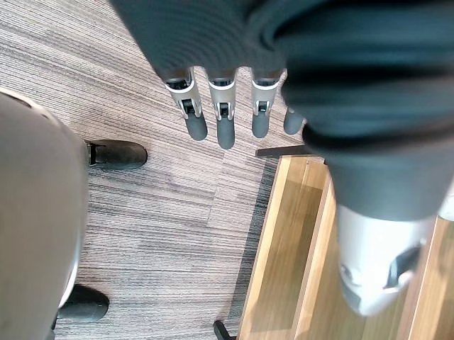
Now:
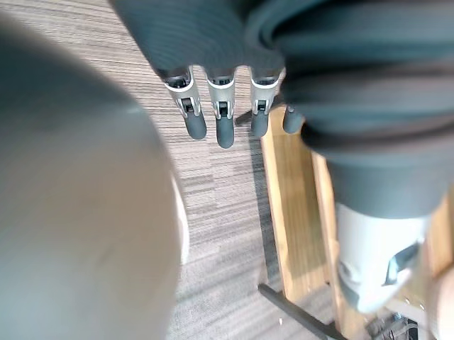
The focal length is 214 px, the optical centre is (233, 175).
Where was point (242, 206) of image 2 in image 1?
[231, 235]
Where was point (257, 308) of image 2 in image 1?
out of view
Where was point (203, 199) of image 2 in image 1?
[195, 213]
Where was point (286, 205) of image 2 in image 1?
[273, 252]
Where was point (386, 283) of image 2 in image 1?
on the gripper
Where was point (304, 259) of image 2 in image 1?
[271, 315]
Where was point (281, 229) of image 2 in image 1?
[260, 275]
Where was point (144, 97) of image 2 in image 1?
hidden
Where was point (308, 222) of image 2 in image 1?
[290, 278]
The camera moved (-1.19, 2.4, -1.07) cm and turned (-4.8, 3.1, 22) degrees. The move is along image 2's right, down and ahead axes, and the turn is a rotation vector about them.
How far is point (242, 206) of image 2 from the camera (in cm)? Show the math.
Same point in image 1: (231, 235)
Lens distortion: small
Corrected for the turn = (231, 235) rotated by (4.8, -3.1, -22) degrees = (239, 215)
Shift in y = 215 − 206 = 9 px, too small to triangulate
Depth by eye ≈ 65.1 cm
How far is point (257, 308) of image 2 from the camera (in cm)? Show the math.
Same point in image 1: out of view, so can't triangulate
Depth by eye ≈ 66.6 cm
